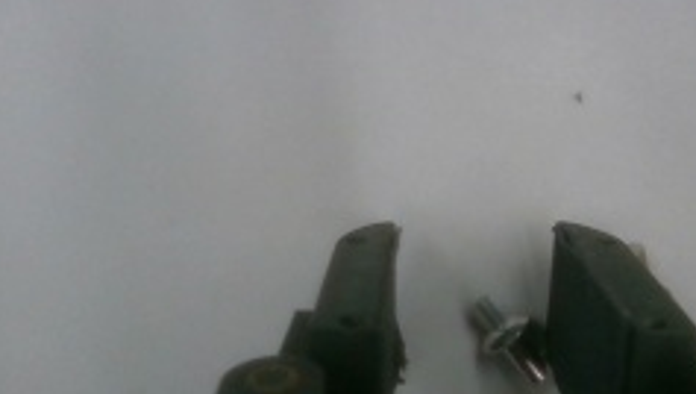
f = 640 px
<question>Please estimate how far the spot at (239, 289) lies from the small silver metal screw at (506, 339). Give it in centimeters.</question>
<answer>4.8 centimeters</answer>
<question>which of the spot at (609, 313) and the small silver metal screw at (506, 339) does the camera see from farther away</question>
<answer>the small silver metal screw at (506, 339)</answer>
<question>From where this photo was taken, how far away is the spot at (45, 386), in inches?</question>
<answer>4.6 inches</answer>
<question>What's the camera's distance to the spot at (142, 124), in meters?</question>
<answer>0.121 meters</answer>
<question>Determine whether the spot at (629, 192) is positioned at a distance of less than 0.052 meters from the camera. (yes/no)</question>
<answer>no</answer>
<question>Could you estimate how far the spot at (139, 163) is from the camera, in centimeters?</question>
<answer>12.0 centimeters</answer>
